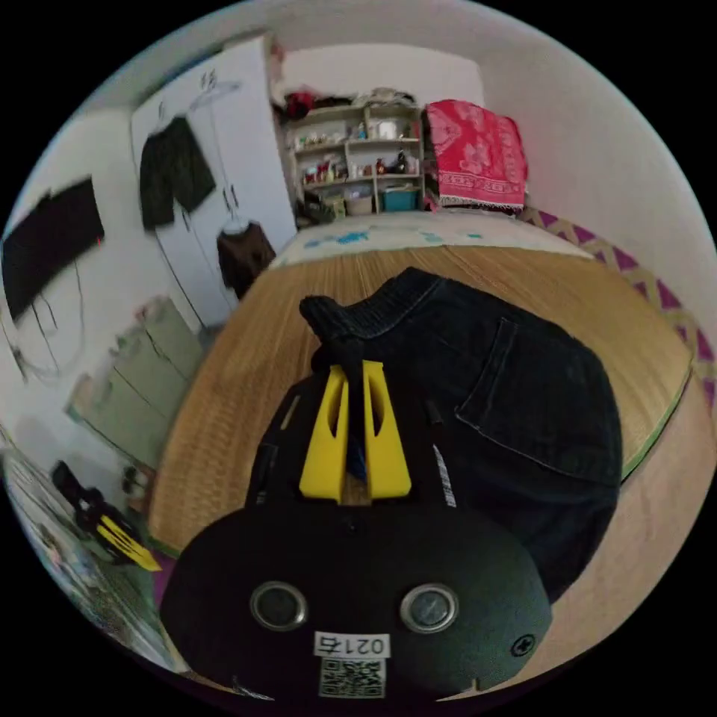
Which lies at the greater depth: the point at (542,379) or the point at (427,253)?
The point at (427,253), I'd say.

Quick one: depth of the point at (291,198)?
Around 141.7 centimeters.

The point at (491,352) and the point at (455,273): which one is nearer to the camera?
The point at (491,352) is in front.

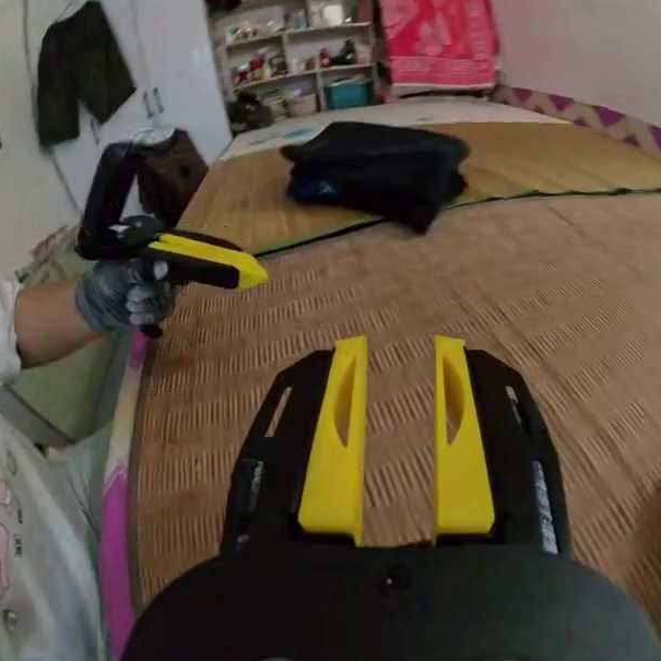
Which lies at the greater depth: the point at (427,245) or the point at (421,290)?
The point at (427,245), I'd say.

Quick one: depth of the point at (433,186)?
Around 56.9 centimeters.

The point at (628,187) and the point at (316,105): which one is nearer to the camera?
The point at (628,187) is in front.

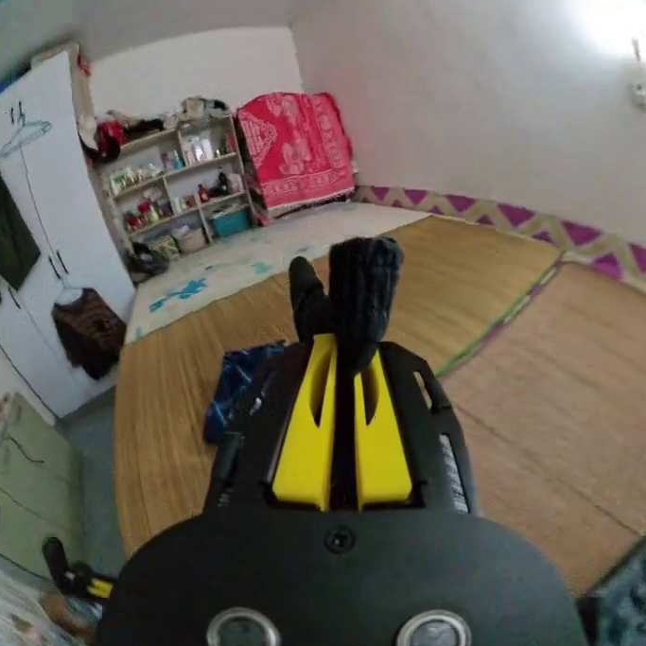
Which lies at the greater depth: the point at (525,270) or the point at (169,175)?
The point at (169,175), I'd say.

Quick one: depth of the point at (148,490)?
Around 50.6 centimeters.

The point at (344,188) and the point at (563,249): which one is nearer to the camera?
The point at (563,249) is in front.

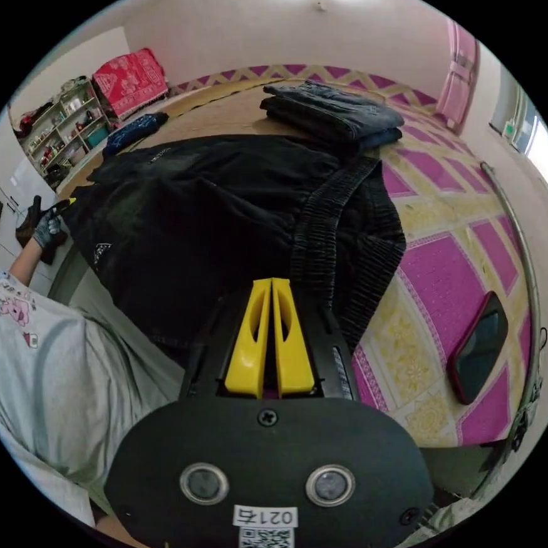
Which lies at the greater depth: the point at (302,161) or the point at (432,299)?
The point at (302,161), I'd say.

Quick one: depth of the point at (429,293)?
Around 19.4 centimeters.

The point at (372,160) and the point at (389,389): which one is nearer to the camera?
The point at (389,389) is in front.

